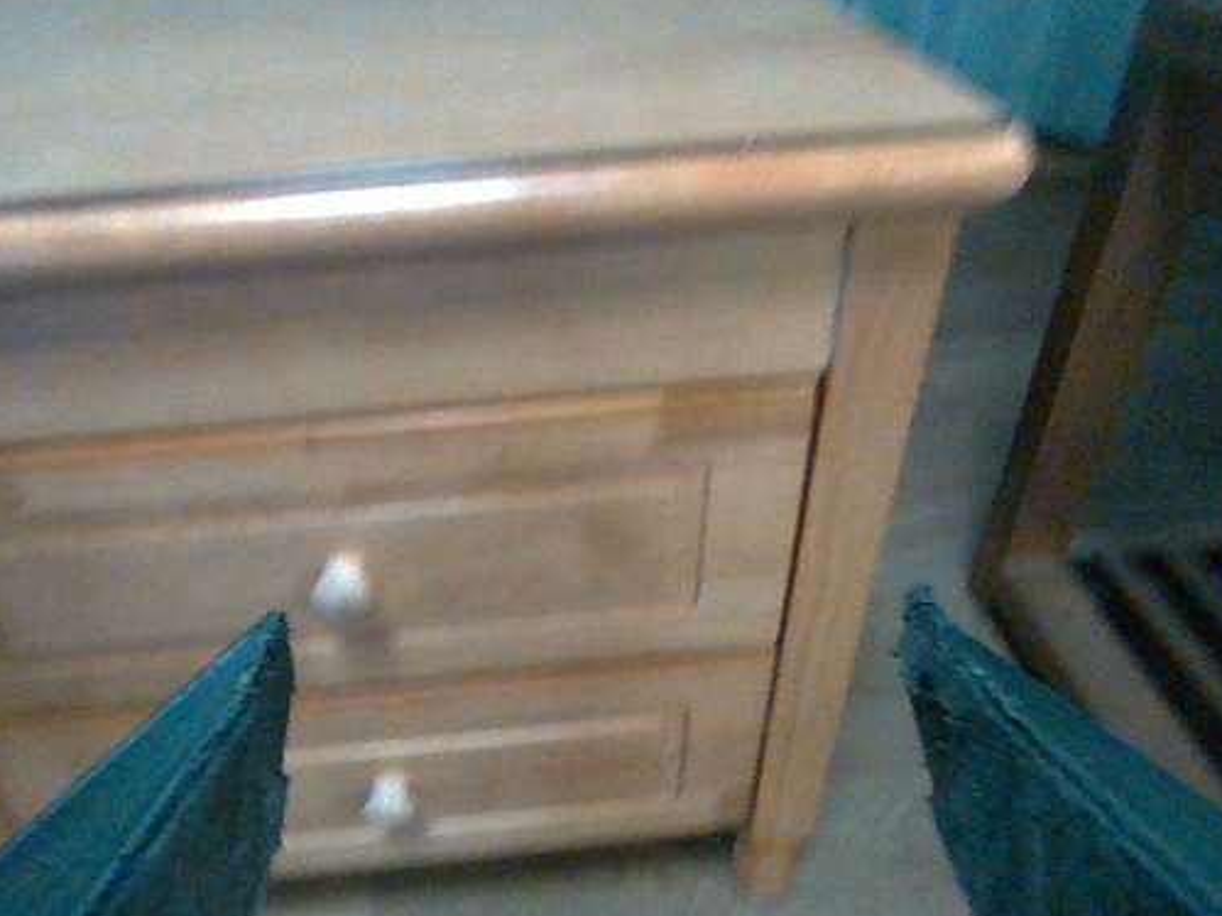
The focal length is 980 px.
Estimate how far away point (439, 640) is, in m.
0.43
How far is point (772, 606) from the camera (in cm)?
44.5
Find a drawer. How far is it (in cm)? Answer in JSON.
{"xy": [564, 530], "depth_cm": 40.4}
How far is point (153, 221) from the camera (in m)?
0.30
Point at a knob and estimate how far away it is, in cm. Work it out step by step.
Pixel: (341, 596)
Edge pixels: (341, 554), (341, 620)
Size in pixels = 620 − 554 = 66 px
True size ≈ 2.9 cm
Depth = focal length × true size ÷ size in pixels = 980 × 2.9 ÷ 66 = 43.1 cm
